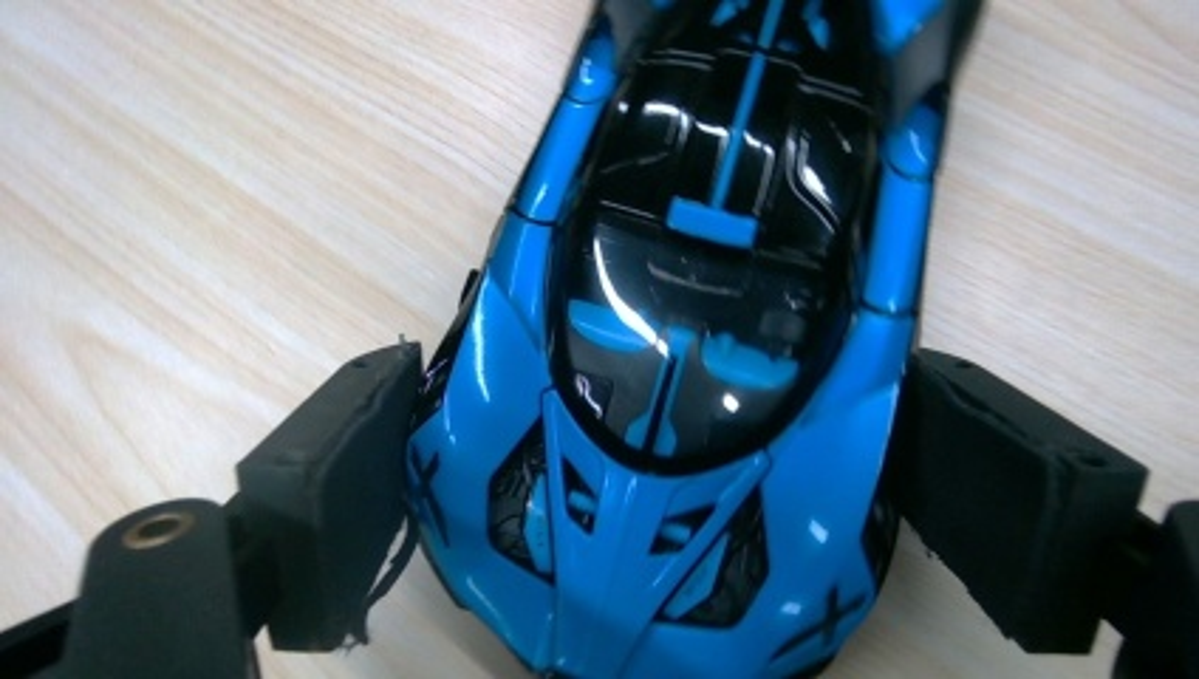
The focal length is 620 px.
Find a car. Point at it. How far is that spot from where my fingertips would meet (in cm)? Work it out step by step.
Where the fingertips would meet: at (647, 375), depth: about 11.2 cm
Car: at (660, 397), depth: about 7.7 cm
Ahead = object depth - fingertip depth = 7.7 - 11.2 = -3.5 cm
Right of the fingertips: about -0.1 cm
Down from the fingertips: about 0.1 cm
Straight-line distance = sqrt(ahead^2 + right^2 + down^2) = sqrt((-3.5)^2 + (-0.1)^2 + 0.1^2) = 3.5 cm
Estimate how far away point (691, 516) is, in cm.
7.5
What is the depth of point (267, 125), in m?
0.138
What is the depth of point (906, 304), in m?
0.078
